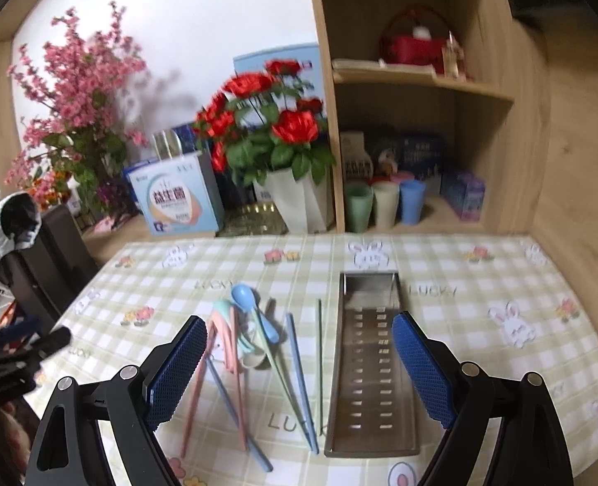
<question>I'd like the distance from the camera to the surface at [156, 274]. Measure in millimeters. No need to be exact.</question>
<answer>540 mm.</answer>
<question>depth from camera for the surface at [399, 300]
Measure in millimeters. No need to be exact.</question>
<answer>343 mm.</answer>
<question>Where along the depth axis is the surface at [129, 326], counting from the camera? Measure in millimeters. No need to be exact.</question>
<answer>402 mm.</answer>
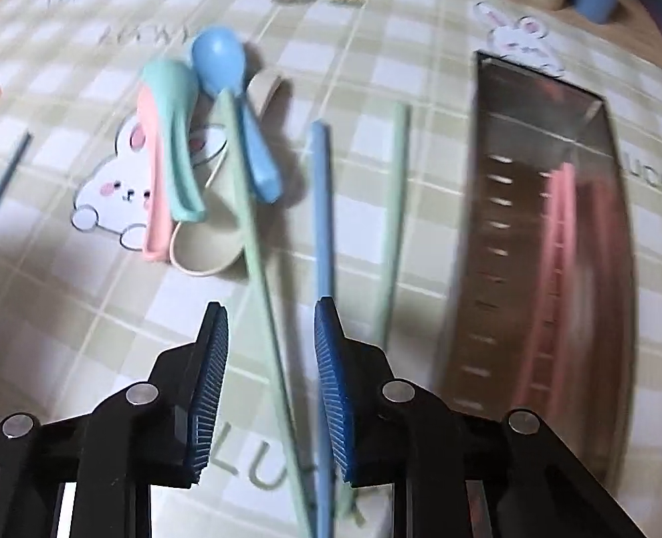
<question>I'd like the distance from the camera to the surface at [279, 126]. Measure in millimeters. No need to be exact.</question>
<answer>230 mm.</answer>
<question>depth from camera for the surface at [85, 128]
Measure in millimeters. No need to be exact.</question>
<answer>225 mm.</answer>
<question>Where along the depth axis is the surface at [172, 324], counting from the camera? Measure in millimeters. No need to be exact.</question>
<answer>181 mm.</answer>
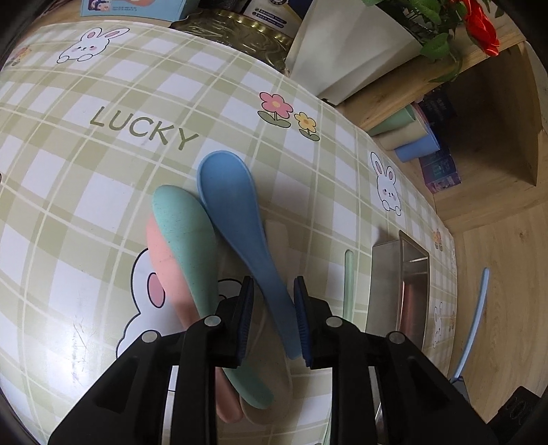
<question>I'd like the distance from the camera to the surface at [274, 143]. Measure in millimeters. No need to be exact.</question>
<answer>182 mm.</answer>
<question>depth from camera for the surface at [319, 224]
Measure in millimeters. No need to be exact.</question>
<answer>183 mm.</answer>
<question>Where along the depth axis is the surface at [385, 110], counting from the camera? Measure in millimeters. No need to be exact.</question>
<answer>237 mm.</answer>
